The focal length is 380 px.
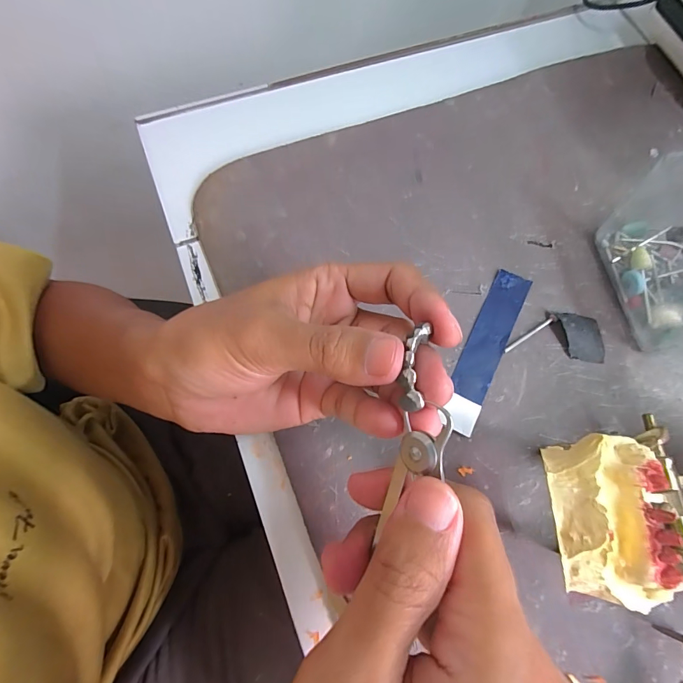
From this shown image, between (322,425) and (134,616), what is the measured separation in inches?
11.83

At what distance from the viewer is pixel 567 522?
0.127 m

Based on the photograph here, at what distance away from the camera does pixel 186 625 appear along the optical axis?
34.8 centimetres

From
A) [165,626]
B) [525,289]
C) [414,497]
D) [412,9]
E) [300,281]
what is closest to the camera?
[414,497]

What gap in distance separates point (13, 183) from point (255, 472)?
51.8 cm

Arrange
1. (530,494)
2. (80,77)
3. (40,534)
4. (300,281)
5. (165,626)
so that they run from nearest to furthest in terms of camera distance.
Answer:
(300,281)
(530,494)
(40,534)
(165,626)
(80,77)

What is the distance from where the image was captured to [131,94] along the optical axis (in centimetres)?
42.3

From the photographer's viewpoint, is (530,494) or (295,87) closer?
(530,494)

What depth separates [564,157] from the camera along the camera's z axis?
0.261 m

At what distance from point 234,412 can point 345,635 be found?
10.3 cm

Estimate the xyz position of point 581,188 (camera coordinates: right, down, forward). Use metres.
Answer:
(0.162, -0.103, 0.254)

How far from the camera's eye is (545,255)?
0.778 ft

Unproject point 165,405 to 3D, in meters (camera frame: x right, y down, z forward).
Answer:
(-0.083, 0.030, 0.177)

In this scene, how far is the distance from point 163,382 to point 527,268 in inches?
8.49

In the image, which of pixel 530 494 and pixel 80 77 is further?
pixel 80 77

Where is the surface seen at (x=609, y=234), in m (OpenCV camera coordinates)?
(0.167, -0.066, 0.234)

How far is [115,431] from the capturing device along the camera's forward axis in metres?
0.411

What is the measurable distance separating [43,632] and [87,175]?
19.46 inches

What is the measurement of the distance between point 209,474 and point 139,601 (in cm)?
12.4

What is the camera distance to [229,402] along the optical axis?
0.172m

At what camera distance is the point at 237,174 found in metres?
0.243

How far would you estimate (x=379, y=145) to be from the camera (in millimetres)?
256

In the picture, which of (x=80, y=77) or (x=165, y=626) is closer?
(x=165, y=626)
